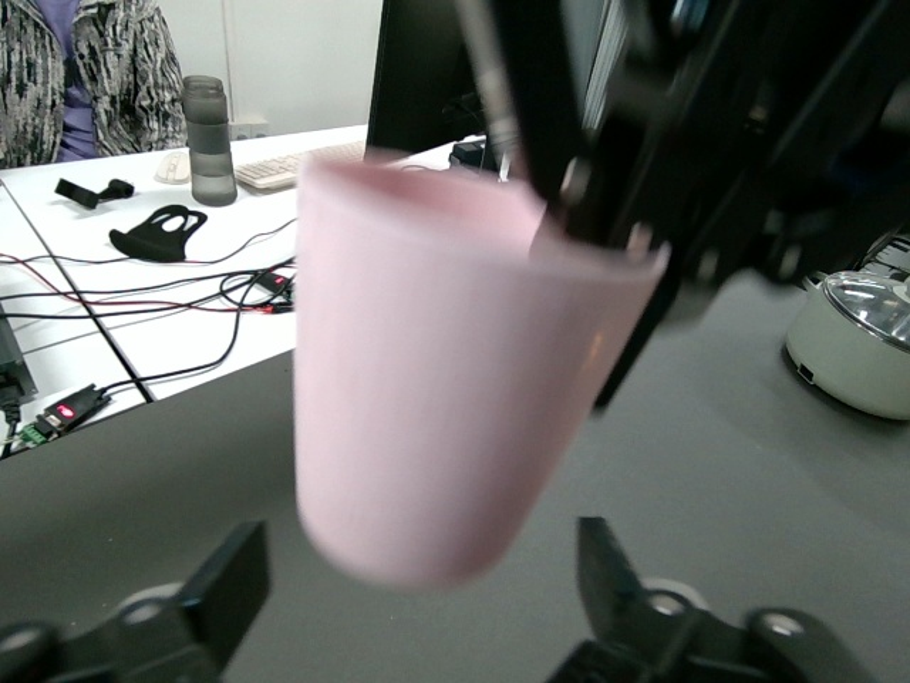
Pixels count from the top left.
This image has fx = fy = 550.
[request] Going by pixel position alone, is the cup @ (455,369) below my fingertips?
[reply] No.
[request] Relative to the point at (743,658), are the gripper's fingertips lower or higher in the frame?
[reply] Higher.
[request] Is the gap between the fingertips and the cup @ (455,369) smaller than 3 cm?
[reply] No.
